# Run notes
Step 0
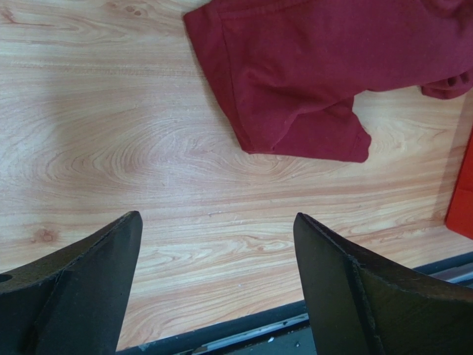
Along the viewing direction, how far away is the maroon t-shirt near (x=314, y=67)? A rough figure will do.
about 235mm
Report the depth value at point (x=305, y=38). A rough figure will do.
about 224mm
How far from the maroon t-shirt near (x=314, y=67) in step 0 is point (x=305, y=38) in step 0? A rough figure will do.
about 21mm
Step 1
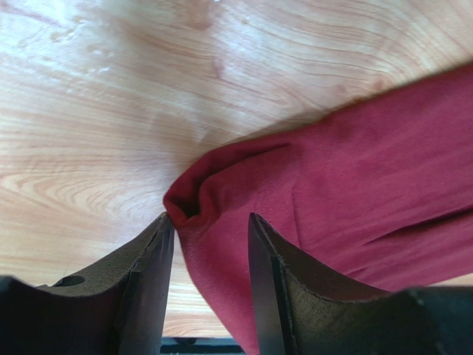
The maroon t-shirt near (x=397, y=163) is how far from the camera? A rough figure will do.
about 193mm
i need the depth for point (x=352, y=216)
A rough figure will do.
about 221mm
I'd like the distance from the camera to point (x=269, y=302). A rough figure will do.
about 90mm
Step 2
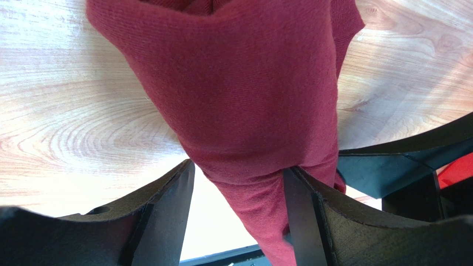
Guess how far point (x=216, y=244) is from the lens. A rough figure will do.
about 258mm
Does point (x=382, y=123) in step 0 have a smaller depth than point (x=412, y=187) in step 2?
no
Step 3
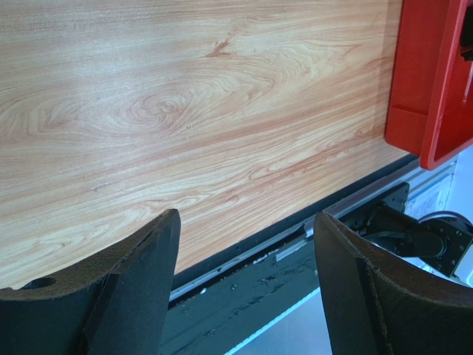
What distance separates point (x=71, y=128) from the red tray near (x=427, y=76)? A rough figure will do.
about 386mm
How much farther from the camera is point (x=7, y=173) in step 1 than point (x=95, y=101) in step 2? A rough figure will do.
26mm
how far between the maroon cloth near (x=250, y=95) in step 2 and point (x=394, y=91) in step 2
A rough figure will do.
about 146mm
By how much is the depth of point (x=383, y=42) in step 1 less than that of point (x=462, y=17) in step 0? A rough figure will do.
149mm
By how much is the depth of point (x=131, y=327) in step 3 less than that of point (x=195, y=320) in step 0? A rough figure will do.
210mm
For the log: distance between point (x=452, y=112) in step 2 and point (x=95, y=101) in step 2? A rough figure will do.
about 326mm
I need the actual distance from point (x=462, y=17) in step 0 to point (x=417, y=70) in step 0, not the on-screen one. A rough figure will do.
about 72mm
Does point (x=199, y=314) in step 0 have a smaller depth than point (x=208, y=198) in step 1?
no
